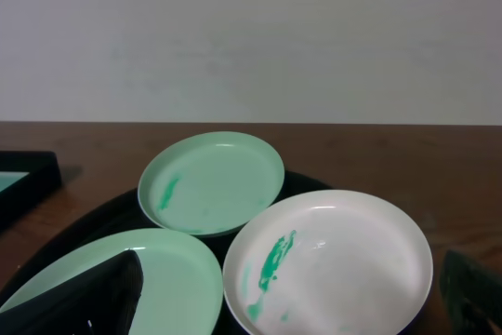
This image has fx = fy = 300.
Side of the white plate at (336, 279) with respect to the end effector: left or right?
Right for the white plate at (336, 279).
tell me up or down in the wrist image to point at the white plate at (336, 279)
The answer is down.
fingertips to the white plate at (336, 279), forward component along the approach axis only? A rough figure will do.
Something like 13 centimetres.
